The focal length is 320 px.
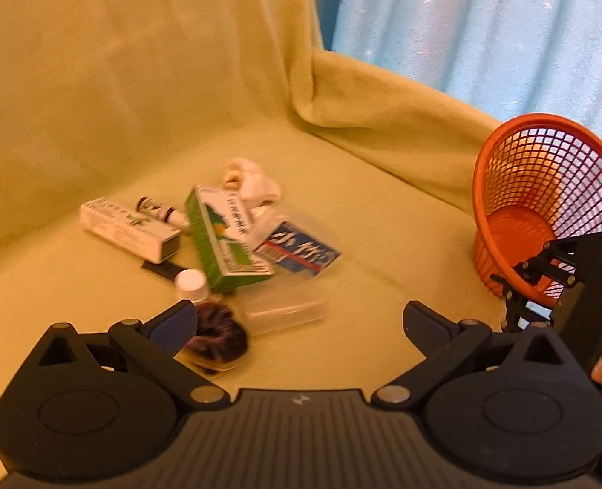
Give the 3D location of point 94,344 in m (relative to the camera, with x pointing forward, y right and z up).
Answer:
(0.081, -0.064, -0.031)

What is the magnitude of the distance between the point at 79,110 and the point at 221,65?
0.771ft

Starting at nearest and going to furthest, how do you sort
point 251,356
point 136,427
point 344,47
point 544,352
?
1. point 136,427
2. point 544,352
3. point 251,356
4. point 344,47

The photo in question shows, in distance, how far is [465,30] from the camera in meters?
0.475

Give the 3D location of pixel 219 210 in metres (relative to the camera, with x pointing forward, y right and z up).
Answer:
(0.319, -0.083, 0.035)

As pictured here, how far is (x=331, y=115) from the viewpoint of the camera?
590mm

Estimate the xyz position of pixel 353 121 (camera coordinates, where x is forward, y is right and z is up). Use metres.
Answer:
(0.564, 0.098, 0.229)

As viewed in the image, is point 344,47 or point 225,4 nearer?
point 225,4

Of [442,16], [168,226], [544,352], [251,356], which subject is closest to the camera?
[544,352]

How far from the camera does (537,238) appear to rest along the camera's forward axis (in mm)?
361

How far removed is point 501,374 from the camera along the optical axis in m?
0.061

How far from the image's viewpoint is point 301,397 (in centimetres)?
6.2

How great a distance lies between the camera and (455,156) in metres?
0.482

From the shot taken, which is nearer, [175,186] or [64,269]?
[64,269]

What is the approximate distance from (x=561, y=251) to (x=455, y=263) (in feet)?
0.630

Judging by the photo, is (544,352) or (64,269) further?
(64,269)

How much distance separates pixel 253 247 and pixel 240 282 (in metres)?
0.034

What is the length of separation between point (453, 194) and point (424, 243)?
0.141 metres

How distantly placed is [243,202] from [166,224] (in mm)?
91

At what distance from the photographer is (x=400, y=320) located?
0.328m

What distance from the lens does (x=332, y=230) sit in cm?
41.6

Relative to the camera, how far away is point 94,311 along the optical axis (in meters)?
0.257

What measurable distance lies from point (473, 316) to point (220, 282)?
297mm
